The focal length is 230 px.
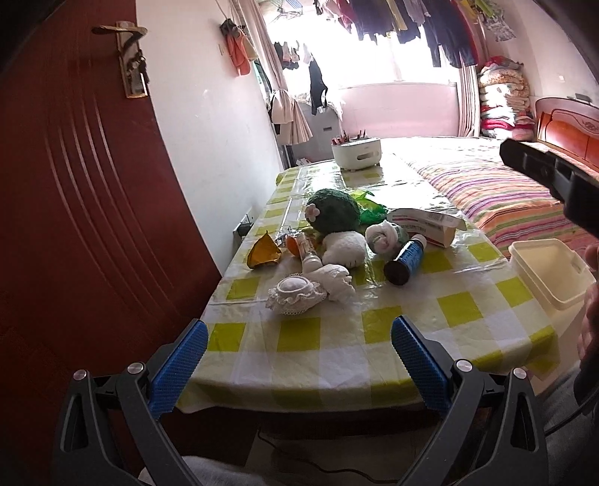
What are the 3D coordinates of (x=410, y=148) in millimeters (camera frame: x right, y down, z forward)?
(634, -601, 1106)

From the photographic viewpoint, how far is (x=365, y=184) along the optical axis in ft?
2.37

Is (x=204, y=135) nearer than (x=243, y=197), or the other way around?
(x=204, y=135)

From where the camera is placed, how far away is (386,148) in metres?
1.27

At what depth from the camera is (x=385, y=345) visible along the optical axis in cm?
24.2

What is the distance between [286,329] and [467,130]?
10.613 ft

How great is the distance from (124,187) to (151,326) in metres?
0.22

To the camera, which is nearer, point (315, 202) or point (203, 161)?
point (315, 202)

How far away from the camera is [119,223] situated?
0.839 feet

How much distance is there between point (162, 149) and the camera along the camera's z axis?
33.0cm

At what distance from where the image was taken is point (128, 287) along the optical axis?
10.53 inches

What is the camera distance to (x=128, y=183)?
26.8 cm

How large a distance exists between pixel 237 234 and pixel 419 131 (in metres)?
2.72

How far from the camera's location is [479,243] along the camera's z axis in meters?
0.34

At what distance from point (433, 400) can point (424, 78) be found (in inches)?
131.14

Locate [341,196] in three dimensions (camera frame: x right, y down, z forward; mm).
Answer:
(81, -111, 429)

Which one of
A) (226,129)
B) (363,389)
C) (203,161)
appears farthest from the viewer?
(226,129)

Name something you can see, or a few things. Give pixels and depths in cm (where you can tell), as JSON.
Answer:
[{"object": "green plush ball", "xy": [333, 211], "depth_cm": 41.3}, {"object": "orange wrapper", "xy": [264, 254], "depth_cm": 44.6}, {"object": "red door", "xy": [75, 205]}, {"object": "yellow-checked table", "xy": [374, 329], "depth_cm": 26.7}, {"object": "dark blue bottle", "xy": [406, 258], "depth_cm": 30.2}, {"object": "cream plastic bin", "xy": [550, 273]}]
